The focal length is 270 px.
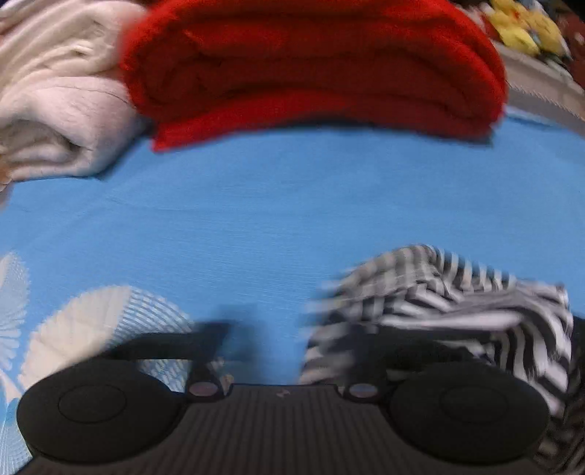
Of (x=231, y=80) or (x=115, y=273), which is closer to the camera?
(x=115, y=273)

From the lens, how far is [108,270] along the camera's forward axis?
0.24m

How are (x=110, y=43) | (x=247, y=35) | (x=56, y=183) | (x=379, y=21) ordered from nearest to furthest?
1. (x=379, y=21)
2. (x=247, y=35)
3. (x=110, y=43)
4. (x=56, y=183)

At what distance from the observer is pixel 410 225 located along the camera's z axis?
0.778 ft

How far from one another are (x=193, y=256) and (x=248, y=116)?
20.9cm

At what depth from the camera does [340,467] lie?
0.04m

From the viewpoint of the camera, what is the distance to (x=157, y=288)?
0.22m

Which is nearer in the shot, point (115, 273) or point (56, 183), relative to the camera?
point (115, 273)

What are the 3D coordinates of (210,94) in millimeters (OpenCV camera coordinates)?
(-99, -199, 313)

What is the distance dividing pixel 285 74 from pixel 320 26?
0.08m

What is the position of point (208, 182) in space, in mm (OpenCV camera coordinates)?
(-89, -72, 305)

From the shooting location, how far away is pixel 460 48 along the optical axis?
0.20m

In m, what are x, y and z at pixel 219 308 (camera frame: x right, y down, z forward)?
(-0.051, 0.050, 0.203)

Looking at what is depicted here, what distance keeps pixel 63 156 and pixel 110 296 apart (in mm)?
334

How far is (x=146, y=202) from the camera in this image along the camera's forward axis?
299 mm

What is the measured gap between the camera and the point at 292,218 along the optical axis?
256 millimetres

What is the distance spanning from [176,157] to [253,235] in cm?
20.2

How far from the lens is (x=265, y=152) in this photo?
13.02 inches

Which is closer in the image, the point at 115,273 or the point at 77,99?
the point at 115,273

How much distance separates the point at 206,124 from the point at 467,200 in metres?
0.35

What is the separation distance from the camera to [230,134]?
36.1cm

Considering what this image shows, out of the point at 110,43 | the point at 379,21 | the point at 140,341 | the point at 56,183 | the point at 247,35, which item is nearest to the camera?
the point at 140,341

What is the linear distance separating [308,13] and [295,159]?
176mm
